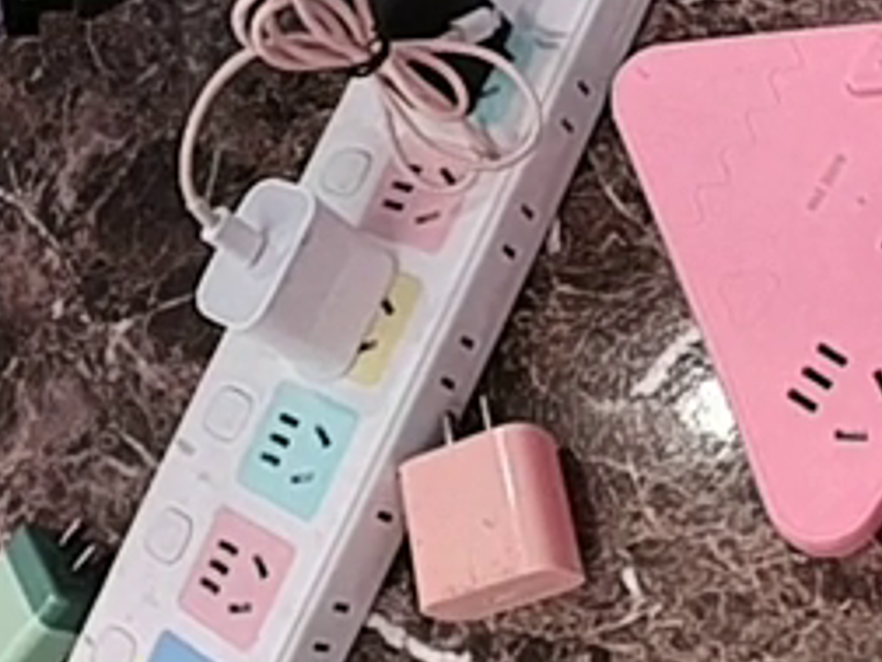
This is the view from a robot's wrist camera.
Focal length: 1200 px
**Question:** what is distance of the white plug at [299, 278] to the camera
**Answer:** 31.7 centimetres from the camera.

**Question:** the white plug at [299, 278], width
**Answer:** Just about 3.8 centimetres.

